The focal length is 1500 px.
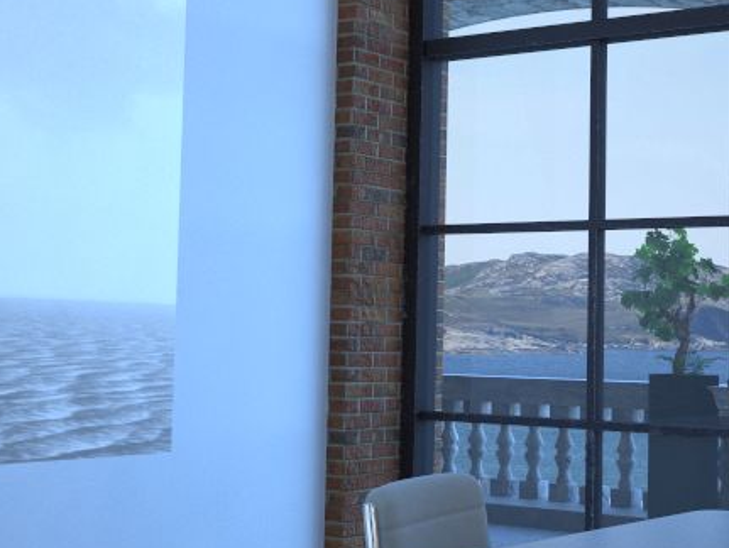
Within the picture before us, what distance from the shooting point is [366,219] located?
6543 millimetres

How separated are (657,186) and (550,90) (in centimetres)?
67

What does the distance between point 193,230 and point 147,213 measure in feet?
0.83

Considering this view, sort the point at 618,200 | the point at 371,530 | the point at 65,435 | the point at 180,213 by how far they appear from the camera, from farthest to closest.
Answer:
the point at 618,200, the point at 180,213, the point at 65,435, the point at 371,530

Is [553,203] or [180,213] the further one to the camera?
[553,203]

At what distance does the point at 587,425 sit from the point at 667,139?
1225 millimetres

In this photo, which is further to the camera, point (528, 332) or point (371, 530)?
point (528, 332)

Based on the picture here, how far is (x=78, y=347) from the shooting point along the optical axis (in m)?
5.37

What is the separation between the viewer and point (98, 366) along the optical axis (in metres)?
5.44

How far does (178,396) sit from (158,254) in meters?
0.55

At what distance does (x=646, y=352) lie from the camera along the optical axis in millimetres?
6111

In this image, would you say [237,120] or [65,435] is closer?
[65,435]

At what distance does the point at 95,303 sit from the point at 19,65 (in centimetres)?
89

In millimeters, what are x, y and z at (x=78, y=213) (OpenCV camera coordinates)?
(-1018, -215, 5369)

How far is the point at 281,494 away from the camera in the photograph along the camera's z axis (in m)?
6.24

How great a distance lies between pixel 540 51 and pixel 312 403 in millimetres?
1813

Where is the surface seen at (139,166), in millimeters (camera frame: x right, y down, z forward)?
(-839, -402, 5607)

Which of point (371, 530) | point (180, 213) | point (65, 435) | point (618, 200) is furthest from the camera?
point (618, 200)

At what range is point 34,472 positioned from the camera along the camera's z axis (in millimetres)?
5206

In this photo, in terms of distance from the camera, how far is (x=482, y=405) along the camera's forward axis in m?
6.58

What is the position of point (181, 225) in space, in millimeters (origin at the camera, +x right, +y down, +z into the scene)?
(-702, -187, 5783)

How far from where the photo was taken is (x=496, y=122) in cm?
660

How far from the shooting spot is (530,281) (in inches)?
254
